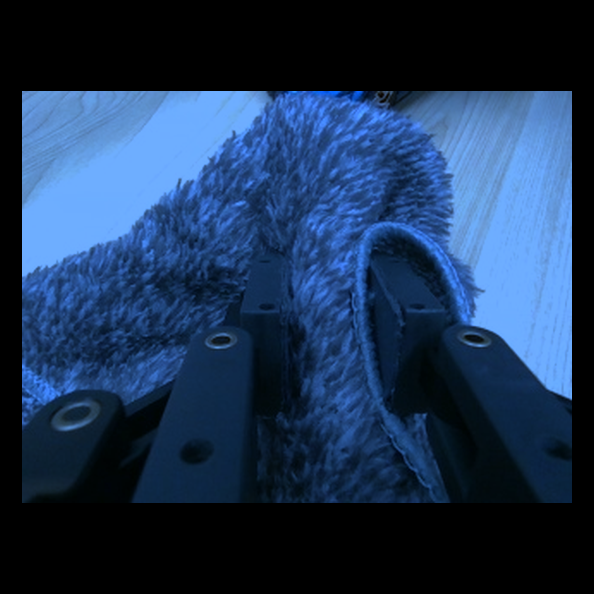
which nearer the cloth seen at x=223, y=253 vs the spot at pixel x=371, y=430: spot at pixel x=371, y=430
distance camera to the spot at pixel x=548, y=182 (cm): 17.7
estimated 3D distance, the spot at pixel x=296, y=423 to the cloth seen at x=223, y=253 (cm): 5.3
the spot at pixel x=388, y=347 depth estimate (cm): 8.6
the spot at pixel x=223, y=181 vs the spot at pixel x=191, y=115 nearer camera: spot at pixel x=223, y=181
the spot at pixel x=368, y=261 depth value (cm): 9.9
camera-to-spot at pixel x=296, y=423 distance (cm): 8.9
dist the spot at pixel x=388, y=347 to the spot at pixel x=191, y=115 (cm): 16.1
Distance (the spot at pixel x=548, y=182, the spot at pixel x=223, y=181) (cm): 16.1
